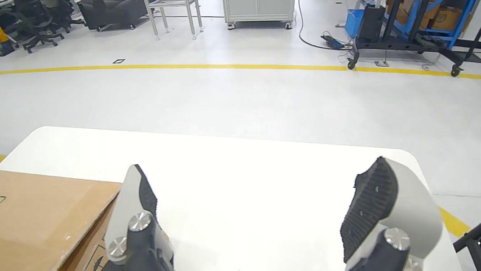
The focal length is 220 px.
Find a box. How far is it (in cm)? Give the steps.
Pixel: (445, 20)
Endpoints: (441, 29), (451, 7)
Apparent size = sqrt((451 - 441)^2 + (29 - 7)^2) = 24 px
True size ≈ 24.5 cm
Depth = focal length * true size / apparent size = 220 * 24.5 / 24 = 224.6 cm
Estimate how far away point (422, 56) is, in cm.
219.8
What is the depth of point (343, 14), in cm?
341.5
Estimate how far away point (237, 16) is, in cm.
296.1
